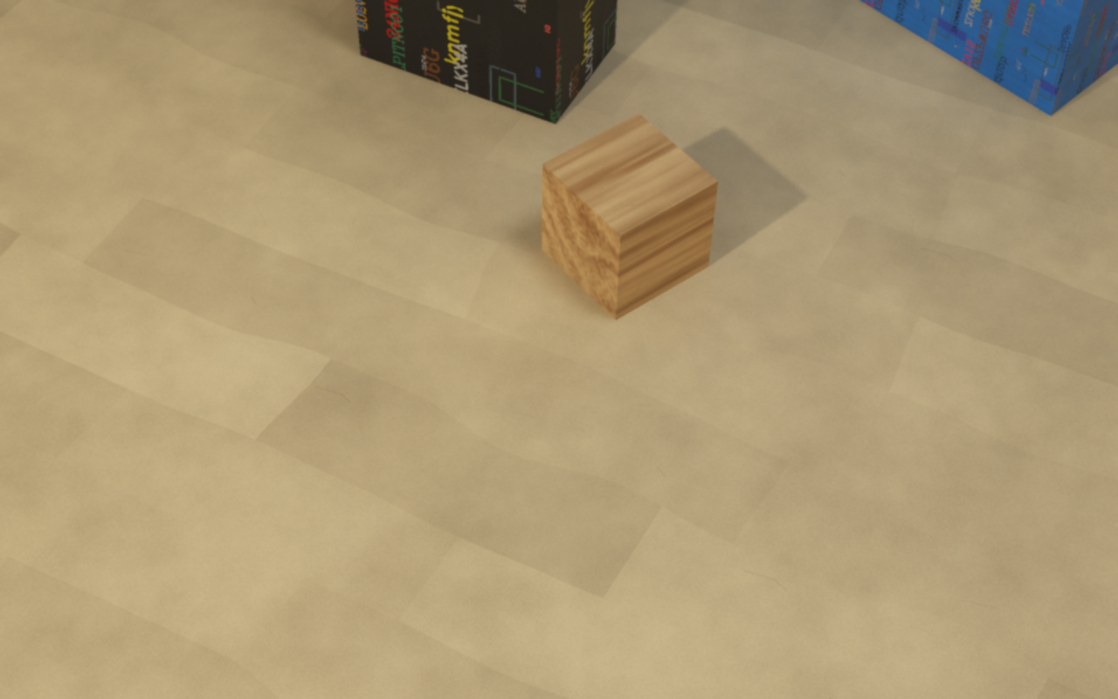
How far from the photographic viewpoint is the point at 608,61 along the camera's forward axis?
877mm

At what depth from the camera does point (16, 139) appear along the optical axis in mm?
837

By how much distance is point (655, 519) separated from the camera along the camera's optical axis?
2.322 feet

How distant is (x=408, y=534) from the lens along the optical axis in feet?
2.30

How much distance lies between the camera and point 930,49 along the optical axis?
88.6 centimetres

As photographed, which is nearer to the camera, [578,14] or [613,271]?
[613,271]

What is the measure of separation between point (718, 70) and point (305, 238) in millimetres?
214

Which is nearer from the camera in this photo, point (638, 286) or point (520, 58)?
point (638, 286)

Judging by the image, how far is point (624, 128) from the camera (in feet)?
2.54

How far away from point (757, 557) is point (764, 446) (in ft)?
0.17

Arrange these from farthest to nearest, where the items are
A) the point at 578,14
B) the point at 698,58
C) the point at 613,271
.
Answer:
the point at 698,58, the point at 578,14, the point at 613,271

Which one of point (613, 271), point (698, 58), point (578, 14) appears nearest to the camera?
point (613, 271)

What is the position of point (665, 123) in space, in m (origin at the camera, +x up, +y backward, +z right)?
(0.102, -0.850, 0.048)

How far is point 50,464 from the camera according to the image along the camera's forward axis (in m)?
0.72

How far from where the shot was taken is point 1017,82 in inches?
33.83

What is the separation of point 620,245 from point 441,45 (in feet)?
0.54

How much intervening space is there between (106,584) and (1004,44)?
0.46m

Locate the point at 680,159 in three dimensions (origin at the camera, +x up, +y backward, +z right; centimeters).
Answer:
(7.7, -76.2, 4.9)

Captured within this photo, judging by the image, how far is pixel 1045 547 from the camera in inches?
27.64

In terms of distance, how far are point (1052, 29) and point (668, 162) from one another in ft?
0.64

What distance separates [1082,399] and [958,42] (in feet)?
0.68

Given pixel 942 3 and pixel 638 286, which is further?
pixel 942 3

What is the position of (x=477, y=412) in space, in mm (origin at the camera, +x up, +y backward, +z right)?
(-25, -740, -32)
